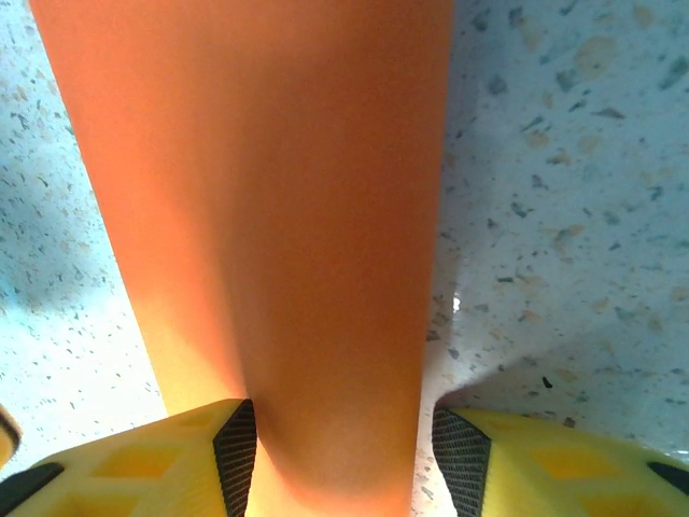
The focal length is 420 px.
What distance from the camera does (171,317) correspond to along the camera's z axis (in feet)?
0.355

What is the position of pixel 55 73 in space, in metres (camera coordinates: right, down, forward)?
(-0.062, -0.040, 0.088)

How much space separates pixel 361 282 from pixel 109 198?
0.065 meters

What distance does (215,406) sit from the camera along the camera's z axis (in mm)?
85

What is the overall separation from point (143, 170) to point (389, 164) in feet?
0.179

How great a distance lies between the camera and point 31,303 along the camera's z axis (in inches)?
5.63

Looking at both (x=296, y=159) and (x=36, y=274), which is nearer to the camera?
(x=296, y=159)

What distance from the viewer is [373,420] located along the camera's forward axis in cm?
9.1

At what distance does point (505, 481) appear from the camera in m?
0.063

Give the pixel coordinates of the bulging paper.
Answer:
[280,215]

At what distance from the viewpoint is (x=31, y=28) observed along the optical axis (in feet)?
0.288

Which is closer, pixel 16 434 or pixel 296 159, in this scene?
pixel 296 159

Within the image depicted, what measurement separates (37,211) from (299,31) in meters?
0.100

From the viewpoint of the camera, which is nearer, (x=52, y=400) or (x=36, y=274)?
(x=36, y=274)

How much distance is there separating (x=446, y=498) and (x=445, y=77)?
0.305ft

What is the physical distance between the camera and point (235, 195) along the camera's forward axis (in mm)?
79

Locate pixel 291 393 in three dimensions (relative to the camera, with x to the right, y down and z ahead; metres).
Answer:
(-0.012, 0.029, 0.094)

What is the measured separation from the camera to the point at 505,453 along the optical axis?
6.5 centimetres
